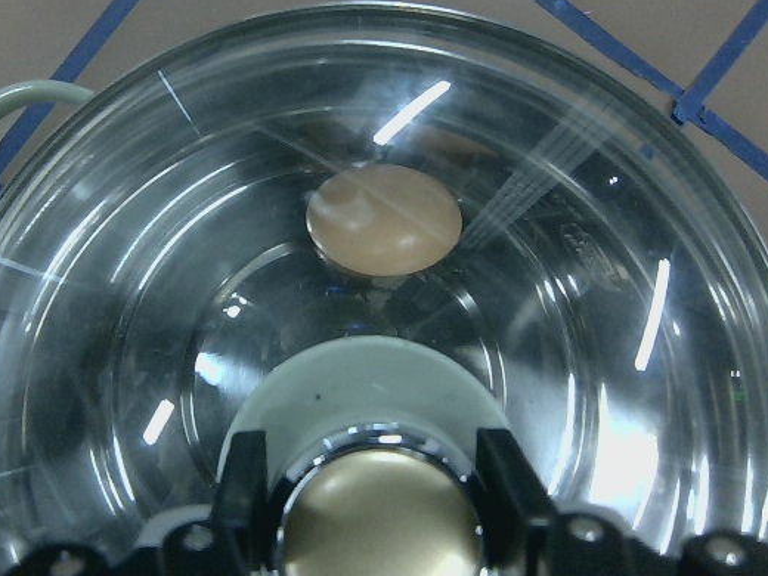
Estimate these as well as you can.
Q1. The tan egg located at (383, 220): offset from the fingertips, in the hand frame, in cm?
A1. Move the gripper 1 cm right, 5 cm up and 11 cm forward.

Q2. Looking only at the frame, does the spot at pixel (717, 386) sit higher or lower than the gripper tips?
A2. The spot at pixel (717, 386) is higher in the frame.

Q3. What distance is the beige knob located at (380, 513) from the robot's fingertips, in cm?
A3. Approximately 3 cm.

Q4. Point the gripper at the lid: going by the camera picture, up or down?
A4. Go up.

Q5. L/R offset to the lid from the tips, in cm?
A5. About 7 cm left, I think.

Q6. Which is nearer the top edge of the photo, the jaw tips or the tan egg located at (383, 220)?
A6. The tan egg located at (383, 220) is closer to the top edge than the jaw tips.

